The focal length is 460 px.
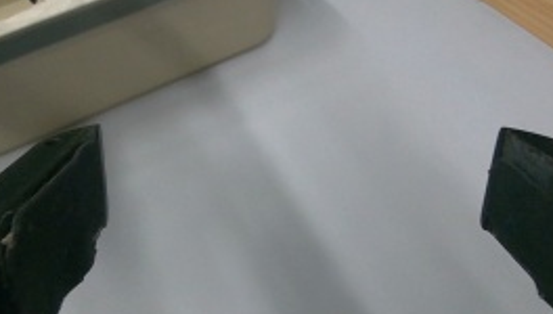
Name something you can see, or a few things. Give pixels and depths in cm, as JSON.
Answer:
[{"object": "bin", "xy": [120, 32], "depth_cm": 26.4}]

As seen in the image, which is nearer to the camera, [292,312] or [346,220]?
[292,312]

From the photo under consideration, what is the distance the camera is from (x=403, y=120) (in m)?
0.292

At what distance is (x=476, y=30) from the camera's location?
1.101ft

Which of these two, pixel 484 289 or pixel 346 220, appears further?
pixel 346 220

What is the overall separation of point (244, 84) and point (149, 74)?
0.066 m

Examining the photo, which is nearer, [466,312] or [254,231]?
[466,312]

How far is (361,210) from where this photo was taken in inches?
10.17

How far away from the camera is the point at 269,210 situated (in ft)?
0.858

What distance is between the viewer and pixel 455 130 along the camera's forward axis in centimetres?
28.6

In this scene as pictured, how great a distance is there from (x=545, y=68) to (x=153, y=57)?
26.2 centimetres

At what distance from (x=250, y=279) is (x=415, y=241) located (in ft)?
0.291

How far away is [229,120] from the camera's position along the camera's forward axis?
301mm

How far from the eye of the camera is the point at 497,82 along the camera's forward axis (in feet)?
1.002

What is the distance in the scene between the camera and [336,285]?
236mm

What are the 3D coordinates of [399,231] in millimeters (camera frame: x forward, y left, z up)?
(250, -65, -39)

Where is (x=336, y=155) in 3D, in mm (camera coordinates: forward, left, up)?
(280, -36, 1)

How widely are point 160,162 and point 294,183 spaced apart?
0.086m
